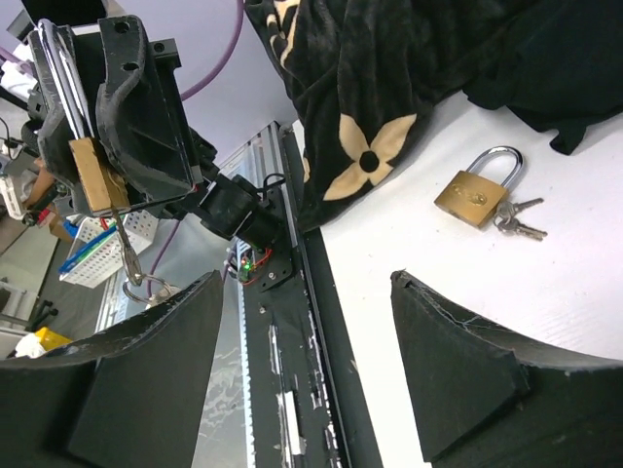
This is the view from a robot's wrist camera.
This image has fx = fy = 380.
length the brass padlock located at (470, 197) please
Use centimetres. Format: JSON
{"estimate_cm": 10.3}
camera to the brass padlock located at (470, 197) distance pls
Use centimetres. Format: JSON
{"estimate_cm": 42.0}
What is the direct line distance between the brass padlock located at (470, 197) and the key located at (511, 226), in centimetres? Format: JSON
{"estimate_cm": 5.4}
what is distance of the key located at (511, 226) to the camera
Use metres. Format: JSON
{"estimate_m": 0.388}
